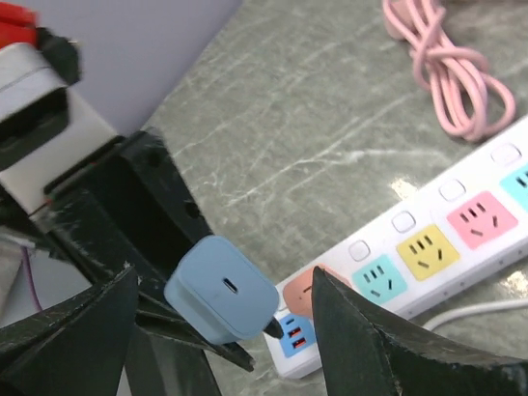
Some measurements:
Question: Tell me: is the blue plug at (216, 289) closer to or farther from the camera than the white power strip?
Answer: closer

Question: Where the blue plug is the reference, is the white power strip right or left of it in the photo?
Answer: right

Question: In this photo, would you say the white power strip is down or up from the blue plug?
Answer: up

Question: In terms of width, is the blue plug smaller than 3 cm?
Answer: no

